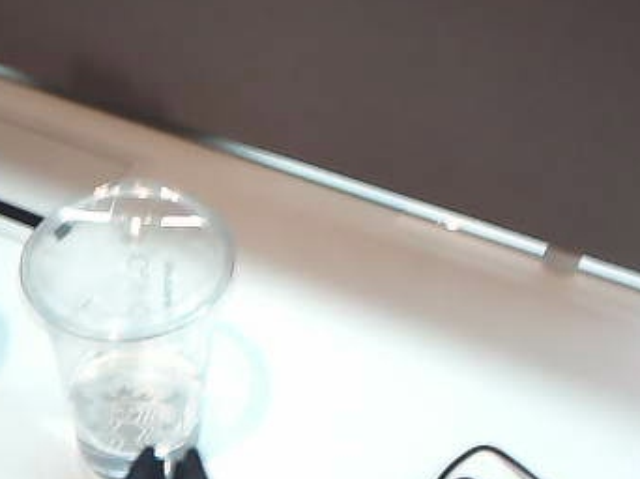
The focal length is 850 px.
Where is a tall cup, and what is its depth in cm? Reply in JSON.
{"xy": [126, 307], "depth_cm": 36.2}
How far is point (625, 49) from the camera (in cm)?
46.7
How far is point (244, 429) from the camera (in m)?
0.48
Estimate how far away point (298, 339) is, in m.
0.53
